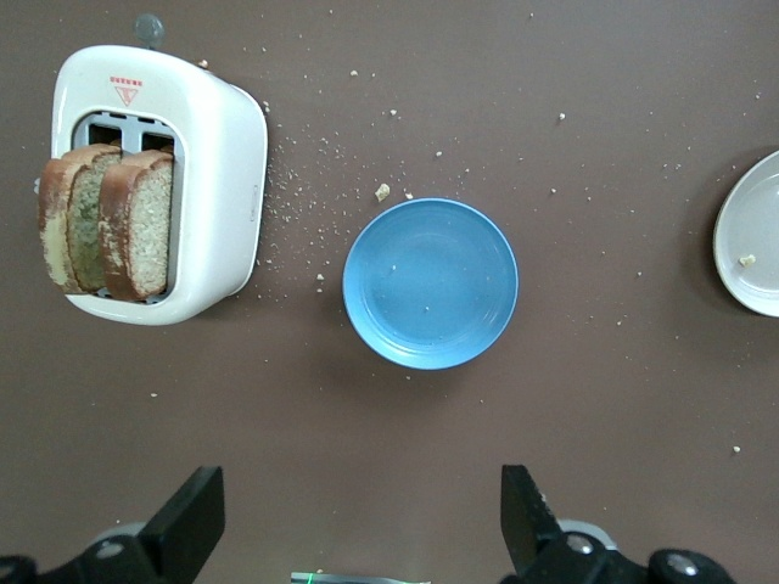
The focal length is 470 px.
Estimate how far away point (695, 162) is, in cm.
52.4
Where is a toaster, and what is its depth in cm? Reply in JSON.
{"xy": [139, 97], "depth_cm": 35.5}
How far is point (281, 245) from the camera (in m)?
0.544
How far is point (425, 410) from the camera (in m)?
0.593
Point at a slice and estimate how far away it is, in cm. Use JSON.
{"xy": [134, 225], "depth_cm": 32.0}
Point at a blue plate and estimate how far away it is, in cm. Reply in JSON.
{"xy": [431, 274], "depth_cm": 54.6}
